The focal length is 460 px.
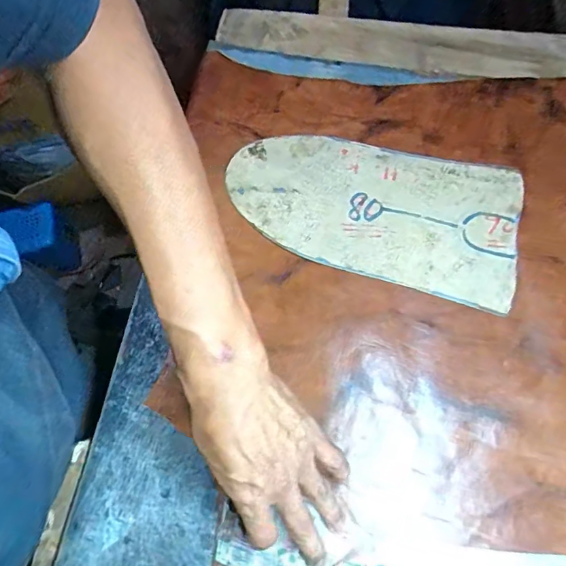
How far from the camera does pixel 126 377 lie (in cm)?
40.2

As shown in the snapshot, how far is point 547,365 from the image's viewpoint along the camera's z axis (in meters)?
0.403

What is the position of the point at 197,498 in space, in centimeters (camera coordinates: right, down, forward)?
(-6.8, 17.3, 36.8)

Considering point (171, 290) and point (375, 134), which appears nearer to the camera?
point (171, 290)

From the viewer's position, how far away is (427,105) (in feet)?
1.684

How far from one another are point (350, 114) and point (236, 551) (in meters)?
0.443

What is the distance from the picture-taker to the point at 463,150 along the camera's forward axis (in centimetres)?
49.3

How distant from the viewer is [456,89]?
0.525 meters

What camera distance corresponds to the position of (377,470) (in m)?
0.378

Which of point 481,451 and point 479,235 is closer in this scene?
point 481,451

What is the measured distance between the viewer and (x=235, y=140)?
1.631 feet

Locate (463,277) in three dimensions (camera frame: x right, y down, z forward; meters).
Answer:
(0.174, -0.006, 0.442)

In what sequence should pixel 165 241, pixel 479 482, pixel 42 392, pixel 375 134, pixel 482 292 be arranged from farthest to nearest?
1. pixel 375 134
2. pixel 482 292
3. pixel 479 482
4. pixel 42 392
5. pixel 165 241

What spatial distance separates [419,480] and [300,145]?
0.344 meters

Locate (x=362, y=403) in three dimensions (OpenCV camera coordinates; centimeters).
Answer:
(6.8, 10.4, 39.7)

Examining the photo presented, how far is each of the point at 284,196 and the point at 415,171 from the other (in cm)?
14.4

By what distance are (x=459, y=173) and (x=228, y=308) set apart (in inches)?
12.97

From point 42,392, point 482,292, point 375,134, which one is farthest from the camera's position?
point 375,134

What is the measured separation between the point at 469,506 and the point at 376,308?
177 mm

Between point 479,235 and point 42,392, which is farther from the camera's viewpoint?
point 479,235

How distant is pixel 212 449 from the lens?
292 mm

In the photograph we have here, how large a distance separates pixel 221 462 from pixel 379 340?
0.188 metres

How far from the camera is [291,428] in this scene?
31.0 centimetres
